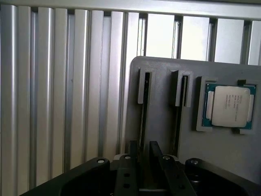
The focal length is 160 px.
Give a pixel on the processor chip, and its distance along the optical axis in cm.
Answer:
(230, 105), 16.4 cm

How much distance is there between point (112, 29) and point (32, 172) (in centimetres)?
19.1

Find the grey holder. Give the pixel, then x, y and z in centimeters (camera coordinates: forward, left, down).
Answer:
(163, 130), at (17.8, -3.7, 3.4)

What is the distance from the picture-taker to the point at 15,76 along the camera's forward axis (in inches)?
7.12

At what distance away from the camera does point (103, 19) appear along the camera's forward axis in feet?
0.594

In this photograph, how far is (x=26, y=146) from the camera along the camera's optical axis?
18.6 centimetres

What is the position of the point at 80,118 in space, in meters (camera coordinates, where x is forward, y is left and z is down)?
(0.185, 0.057, 0.021)

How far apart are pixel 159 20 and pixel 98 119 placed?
0.131 meters

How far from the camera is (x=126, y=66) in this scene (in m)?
0.181

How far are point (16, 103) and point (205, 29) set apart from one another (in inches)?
9.19

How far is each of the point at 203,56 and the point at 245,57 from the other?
0.168 feet

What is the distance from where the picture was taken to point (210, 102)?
0.164 meters

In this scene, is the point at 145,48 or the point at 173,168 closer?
the point at 173,168

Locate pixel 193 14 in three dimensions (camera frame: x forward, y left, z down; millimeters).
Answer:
(180, -72, -96)

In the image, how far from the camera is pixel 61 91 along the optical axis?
183 mm

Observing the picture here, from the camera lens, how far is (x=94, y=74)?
183 millimetres

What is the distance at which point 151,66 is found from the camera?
0.174 meters

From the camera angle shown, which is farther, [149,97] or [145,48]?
[145,48]

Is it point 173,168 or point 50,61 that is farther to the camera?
point 50,61
